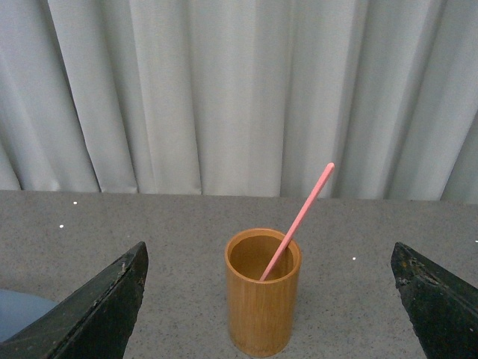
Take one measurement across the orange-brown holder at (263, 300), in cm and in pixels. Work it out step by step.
True size ~ 7.2 cm
Opposite edges: (227, 292), (296, 292)
Apparent size = 296 - 227 = 69 px
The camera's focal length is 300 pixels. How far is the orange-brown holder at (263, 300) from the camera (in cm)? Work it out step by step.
Distance = focal length * true size / apparent size = 300 * 7.2 / 69 = 31.3 cm
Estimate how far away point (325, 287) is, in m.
0.433
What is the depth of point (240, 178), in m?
0.629
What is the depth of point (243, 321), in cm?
32.1
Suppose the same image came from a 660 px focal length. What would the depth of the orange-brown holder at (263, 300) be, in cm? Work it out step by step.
Distance = focal length * true size / apparent size = 660 * 7.2 / 69 = 68.9 cm
